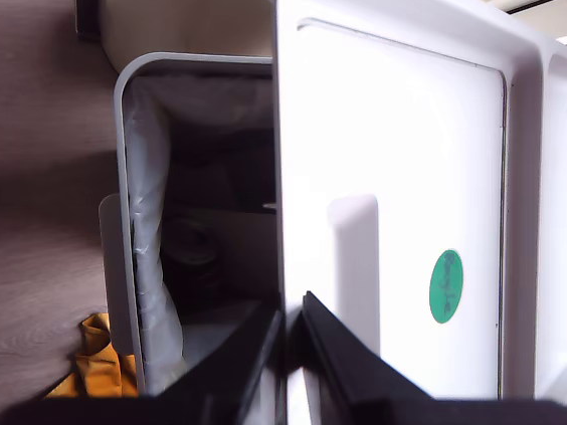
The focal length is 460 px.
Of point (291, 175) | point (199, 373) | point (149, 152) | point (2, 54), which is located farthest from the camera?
point (2, 54)

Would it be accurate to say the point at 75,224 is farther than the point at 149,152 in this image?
Yes

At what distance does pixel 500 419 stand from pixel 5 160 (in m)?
0.916

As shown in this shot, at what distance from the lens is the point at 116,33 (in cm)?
78.2

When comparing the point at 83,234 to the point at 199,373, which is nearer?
the point at 199,373

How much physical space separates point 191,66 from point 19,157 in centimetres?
70.2

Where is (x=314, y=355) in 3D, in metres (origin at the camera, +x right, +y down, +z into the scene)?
(0.007, 0.032, 0.103)

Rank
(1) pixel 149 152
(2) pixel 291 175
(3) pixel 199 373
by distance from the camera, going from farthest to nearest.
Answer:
(1) pixel 149 152 > (2) pixel 291 175 > (3) pixel 199 373

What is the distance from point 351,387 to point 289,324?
0.131ft

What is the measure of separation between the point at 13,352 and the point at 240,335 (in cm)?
91.4

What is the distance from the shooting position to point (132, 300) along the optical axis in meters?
0.249

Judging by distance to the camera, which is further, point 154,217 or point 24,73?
point 24,73

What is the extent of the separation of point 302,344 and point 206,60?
17.9 centimetres

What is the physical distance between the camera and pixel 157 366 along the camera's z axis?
10.14 inches

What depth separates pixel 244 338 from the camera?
10.0 cm

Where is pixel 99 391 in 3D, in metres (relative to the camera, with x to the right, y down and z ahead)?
(-0.353, 0.344, 0.885)

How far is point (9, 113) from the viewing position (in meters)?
0.799

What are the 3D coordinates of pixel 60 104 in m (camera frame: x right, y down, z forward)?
(-0.403, -0.195, 0.832)

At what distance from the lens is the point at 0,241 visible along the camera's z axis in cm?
81.4

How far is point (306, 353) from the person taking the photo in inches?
4.46

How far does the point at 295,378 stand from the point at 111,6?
0.815 metres

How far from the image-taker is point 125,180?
240 millimetres

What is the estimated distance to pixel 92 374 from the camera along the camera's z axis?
2.882 feet
